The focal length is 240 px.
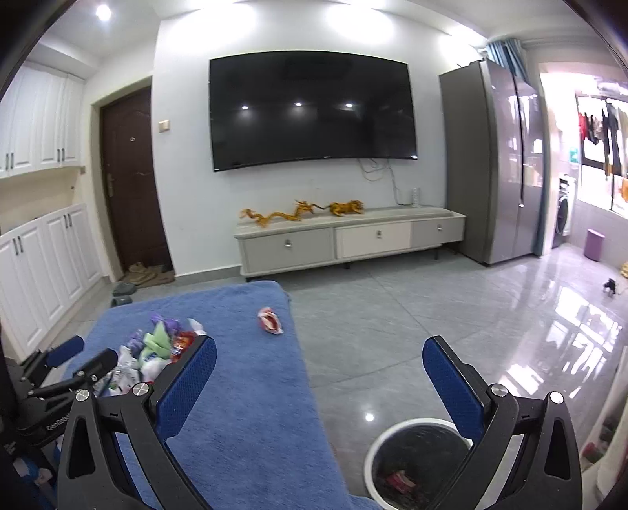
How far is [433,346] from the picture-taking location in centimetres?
9.8

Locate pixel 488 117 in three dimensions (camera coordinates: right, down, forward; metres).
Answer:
(1.271, -1.133, 1.227)

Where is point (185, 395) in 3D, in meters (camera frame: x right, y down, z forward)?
(-0.052, 0.050, 0.074)

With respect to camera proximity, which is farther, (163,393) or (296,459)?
(296,459)

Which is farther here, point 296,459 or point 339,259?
point 339,259

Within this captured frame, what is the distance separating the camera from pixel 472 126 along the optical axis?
1.420 metres

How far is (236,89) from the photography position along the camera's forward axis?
123.1cm

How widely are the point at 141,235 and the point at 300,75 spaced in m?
2.113

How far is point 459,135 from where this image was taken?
1.593 m

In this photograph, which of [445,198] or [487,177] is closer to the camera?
[487,177]

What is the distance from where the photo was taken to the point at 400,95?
4.866ft

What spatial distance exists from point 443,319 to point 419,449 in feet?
2.767

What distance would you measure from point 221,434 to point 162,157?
1805mm

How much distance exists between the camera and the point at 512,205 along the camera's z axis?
4.825 ft

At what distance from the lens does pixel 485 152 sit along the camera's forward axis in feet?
4.545

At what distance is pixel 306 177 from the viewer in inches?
65.42

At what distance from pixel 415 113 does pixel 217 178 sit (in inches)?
66.28

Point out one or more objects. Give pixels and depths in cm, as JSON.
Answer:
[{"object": "white round bin", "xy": [396, 431], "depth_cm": 41.8}]
